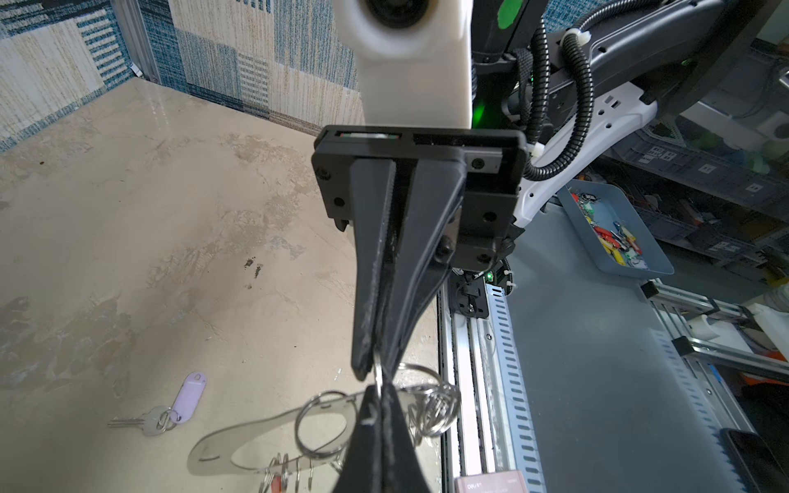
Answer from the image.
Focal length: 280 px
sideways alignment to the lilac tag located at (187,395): 213 mm to the left
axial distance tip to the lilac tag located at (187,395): 137 mm
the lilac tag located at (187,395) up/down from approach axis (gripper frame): 194 mm down
